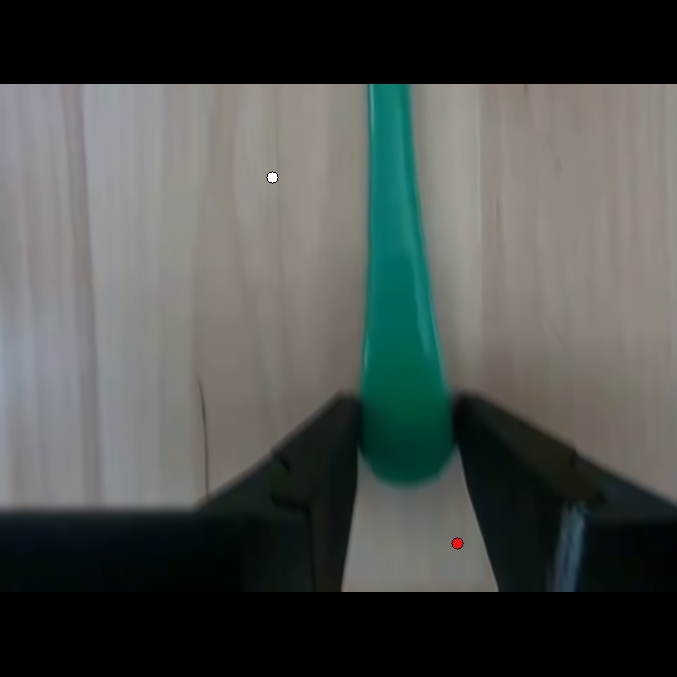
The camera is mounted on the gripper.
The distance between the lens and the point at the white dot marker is 4.1 inches.
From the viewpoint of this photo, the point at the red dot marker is 4.2 inches away.
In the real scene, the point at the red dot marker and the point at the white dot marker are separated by 3.7 inches, point to point.
